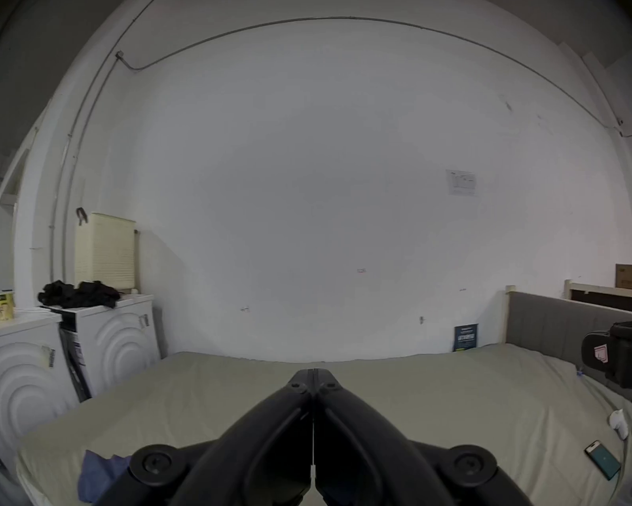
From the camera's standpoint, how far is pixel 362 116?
48.02 inches

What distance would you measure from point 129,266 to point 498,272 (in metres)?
2.347

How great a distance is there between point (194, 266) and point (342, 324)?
93.2cm

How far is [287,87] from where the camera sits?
4.132ft

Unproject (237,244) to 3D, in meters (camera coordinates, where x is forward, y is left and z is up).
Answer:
(1.213, 0.439, 0.052)

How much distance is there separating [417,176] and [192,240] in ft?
4.528

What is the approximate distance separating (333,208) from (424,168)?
0.608 meters

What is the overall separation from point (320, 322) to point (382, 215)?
662mm

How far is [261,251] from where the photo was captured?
3.943 feet

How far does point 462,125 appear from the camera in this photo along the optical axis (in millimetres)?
1183

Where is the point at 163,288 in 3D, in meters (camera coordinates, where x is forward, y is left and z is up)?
(1.233, 0.992, -0.211)

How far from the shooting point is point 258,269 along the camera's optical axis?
1197mm

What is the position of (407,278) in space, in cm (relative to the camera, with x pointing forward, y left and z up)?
(114.8, -49.3, -13.0)

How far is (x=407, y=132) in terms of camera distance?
119.9cm

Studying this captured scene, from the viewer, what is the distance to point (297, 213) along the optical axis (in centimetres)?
120.3

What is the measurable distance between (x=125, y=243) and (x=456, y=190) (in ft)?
6.796

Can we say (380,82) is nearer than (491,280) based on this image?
No

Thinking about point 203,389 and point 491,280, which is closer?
point 203,389

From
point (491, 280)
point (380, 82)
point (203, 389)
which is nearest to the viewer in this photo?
point (203, 389)

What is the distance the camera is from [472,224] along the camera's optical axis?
3.745 ft

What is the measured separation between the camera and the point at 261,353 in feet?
3.805

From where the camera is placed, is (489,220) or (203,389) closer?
(203,389)

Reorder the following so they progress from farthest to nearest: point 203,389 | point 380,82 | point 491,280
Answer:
point 380,82, point 491,280, point 203,389
